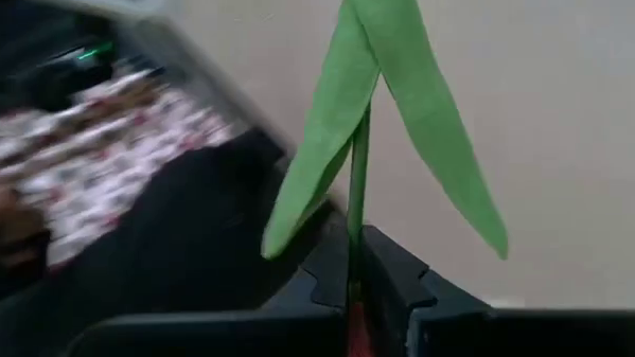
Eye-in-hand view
Q1. Is the leaves located at (425, 108) nearer to the camera than the surface at (436, 255), or the other way round?
[A] the leaves located at (425, 108) [B] the surface at (436, 255)
A1. A

Q2. Is the surface at (268, 344) nearer to the camera than the surface at (601, 91), or the other way round?
[A] the surface at (268, 344) [B] the surface at (601, 91)
A2. A

Q3. Is the surface at (344, 102) nearer to the camera than the surface at (400, 298), or the other way round?
[A] the surface at (344, 102) [B] the surface at (400, 298)
A3. B

Q4. Is the surface at (466, 280) nearer to the camera than the surface at (364, 299), or the other way round?
[A] the surface at (364, 299) [B] the surface at (466, 280)
A4. A

